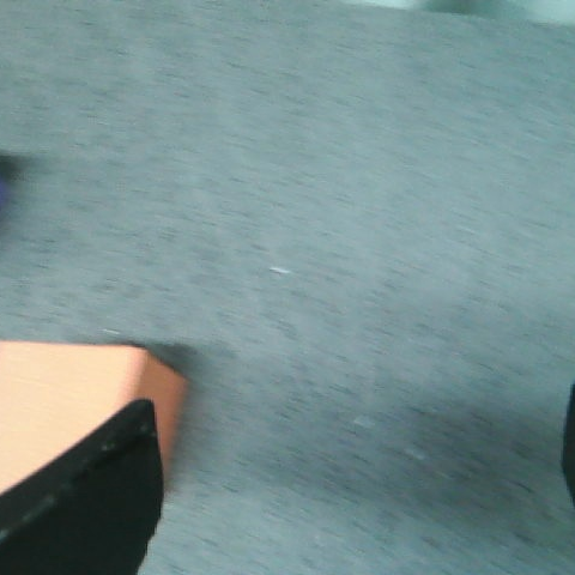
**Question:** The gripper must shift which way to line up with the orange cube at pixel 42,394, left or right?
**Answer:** Left.

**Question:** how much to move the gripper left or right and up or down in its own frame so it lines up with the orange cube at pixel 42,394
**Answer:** 0.126 m left, 0.056 m down.

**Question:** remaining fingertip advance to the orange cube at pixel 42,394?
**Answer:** Approx. 0.104 m.

